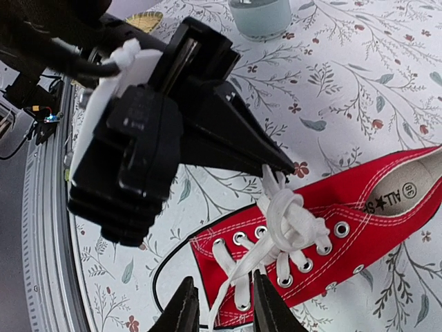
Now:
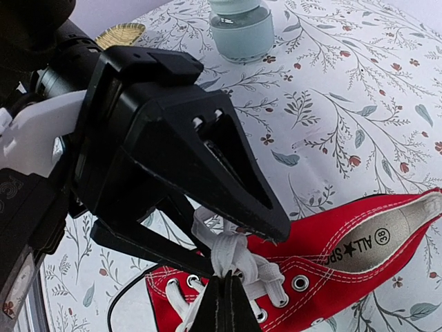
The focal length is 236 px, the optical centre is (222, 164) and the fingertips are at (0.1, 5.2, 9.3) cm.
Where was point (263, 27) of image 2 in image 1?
[280, 5]
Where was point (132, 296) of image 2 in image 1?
[177, 261]
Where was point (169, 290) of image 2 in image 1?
[216, 250]
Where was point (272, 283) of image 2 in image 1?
[316, 232]
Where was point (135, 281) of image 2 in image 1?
[179, 247]
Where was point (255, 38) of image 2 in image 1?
[273, 16]
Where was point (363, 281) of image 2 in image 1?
[398, 224]
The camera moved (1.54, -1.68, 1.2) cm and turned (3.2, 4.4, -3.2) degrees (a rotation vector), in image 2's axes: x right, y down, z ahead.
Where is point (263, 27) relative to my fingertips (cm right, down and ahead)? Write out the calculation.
Same point in image 1: (280, 5)
Lens distortion: too large to triangulate
Depth ≈ 24.6 cm
Right of the camera ≈ 4.9 cm
Down from the camera ≈ -16.3 cm
From the fingertips = (right, down, depth) - fingertips = (4.9, -16.3, 24.6) - (0.1, 5.2, 9.3) = (4.8, -21.5, 15.3) cm
Would the fingertips close on that exact spot? no
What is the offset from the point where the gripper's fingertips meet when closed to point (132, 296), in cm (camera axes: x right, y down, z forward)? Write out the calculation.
Same point in image 1: (177, 261)
Lens distortion: too large to triangulate
Depth ≈ 14.3 cm
Right of the camera ≈ -6.5 cm
Down from the camera ≈ 9.5 cm
From the fingertips = (right, down, depth) - fingertips = (-6.5, 9.5, 14.3) - (0.1, 5.2, 9.3) = (-6.6, 4.3, 5.0) cm
Would the fingertips close on that exact spot? no
